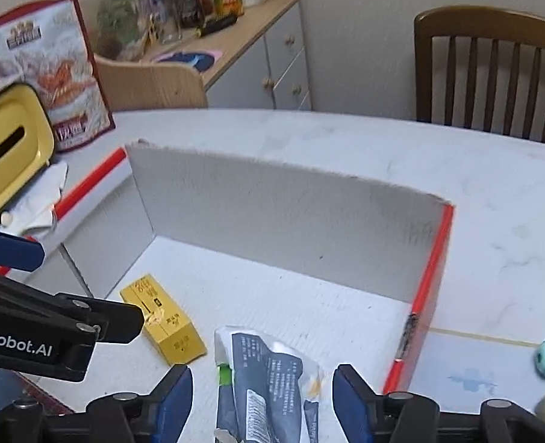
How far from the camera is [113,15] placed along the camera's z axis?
773 mm

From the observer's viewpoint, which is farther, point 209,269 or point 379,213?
point 209,269

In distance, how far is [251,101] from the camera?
0.84 m

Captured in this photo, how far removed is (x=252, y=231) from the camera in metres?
0.38

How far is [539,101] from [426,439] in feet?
3.73

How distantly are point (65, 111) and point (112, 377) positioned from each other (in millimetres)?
418

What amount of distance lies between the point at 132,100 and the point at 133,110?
0.059 feet

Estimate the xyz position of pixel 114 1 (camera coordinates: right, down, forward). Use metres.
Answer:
(-0.309, -0.448, 0.787)

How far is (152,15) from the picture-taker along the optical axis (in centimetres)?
87.0

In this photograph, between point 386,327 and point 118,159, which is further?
point 118,159

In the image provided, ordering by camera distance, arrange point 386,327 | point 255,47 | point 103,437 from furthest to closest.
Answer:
point 255,47 > point 386,327 > point 103,437

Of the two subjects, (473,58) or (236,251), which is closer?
(236,251)

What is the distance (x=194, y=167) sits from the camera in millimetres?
361

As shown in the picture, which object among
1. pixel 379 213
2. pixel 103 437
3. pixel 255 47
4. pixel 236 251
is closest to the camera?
pixel 103 437

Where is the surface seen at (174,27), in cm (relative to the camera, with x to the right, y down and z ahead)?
(-21.0, -42.9, 90.8)

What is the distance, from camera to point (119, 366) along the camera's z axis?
33.1 centimetres

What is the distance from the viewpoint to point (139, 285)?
1.153 feet

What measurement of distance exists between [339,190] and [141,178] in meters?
0.19

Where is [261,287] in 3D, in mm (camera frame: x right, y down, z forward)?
(-10, 55, 375)

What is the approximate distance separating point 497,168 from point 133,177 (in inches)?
15.18

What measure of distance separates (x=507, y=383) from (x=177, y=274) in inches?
11.51

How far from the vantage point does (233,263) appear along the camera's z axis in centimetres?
40.1

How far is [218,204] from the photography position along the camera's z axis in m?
0.37
